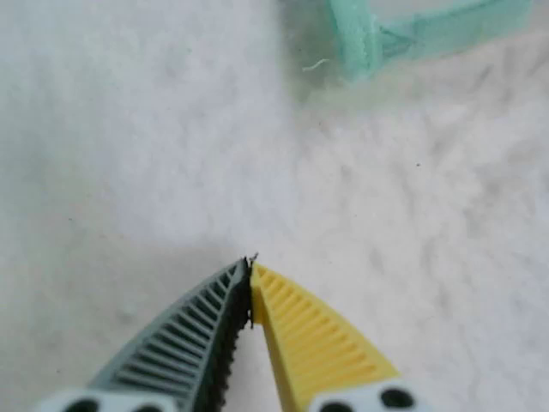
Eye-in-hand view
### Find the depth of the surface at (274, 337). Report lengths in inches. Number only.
3.9

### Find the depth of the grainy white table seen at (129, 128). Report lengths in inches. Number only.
7.0

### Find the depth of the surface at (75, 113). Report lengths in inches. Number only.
7.1

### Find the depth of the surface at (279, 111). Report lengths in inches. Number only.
7.0

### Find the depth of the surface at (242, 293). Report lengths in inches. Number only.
4.9

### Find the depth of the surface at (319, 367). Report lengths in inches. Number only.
3.4

